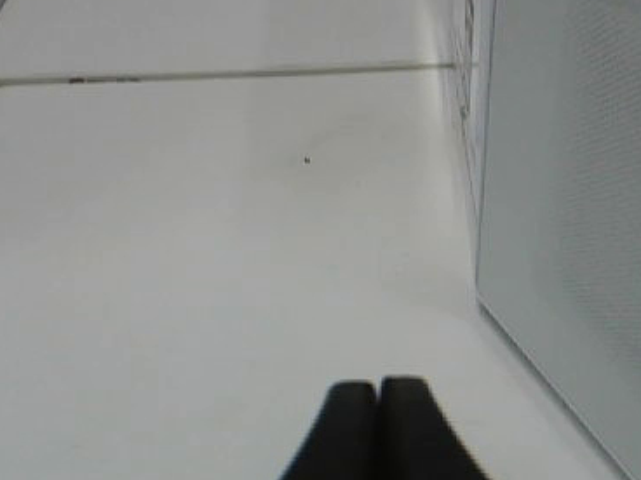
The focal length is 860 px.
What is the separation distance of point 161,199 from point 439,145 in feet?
0.586

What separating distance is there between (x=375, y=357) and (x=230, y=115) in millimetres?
238

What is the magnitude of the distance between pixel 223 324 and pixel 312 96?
0.214 meters

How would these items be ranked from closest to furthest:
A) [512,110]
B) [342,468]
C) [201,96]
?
1. [342,468]
2. [512,110]
3. [201,96]

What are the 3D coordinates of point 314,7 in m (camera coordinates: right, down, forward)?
(-0.004, -0.186, 0.693)

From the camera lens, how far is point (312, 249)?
0.489 m

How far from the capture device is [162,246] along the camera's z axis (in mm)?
502

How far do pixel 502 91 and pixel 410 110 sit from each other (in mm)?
240

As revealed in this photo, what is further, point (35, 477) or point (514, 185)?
point (35, 477)

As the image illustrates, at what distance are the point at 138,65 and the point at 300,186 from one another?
194 millimetres

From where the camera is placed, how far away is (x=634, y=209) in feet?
0.944

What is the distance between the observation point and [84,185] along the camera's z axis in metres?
0.549

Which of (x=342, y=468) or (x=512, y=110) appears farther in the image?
(x=512, y=110)

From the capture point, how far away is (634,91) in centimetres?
26.7

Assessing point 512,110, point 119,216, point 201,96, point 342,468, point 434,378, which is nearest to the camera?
point 342,468

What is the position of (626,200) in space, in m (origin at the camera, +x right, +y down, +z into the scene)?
(0.105, -0.014, 0.290)

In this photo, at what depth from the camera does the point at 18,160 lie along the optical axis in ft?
1.882

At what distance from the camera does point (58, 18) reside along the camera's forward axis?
707mm

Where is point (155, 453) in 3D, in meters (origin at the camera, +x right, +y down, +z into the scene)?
(-0.075, 0.097, 0.397)

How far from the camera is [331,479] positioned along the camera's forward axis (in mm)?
90

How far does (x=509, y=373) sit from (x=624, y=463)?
0.234ft

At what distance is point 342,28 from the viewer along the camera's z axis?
2.191ft
